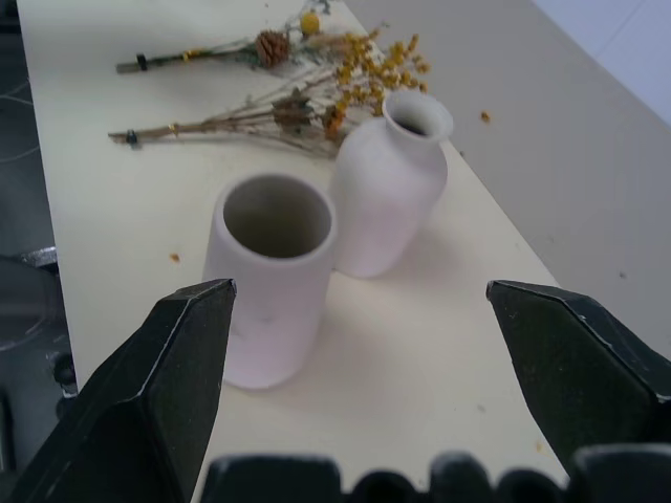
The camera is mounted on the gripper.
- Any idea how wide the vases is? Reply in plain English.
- Roughly 6.4 centimeters.
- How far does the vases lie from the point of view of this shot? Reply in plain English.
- Around 17.4 centimeters.
